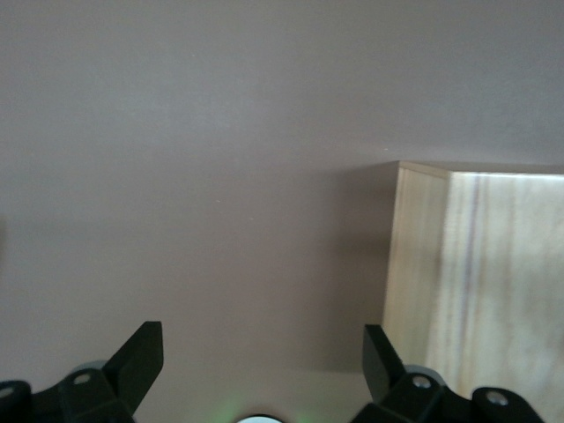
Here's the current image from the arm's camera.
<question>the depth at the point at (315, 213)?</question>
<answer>~0.599 m</answer>
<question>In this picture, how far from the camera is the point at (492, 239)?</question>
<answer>~0.378 m</answer>
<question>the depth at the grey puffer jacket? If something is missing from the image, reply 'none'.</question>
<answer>none</answer>
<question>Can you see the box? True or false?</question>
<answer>true</answer>
